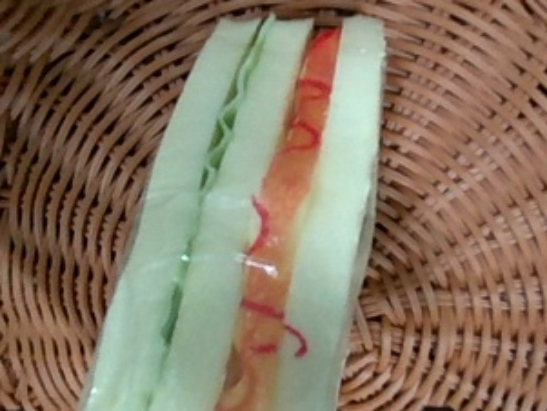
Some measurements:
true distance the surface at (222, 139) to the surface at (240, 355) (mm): 52
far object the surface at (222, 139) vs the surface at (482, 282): surface at (482, 282)
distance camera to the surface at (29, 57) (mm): 210
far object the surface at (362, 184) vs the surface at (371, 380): surface at (371, 380)
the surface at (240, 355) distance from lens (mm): 140
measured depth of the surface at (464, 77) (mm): 193
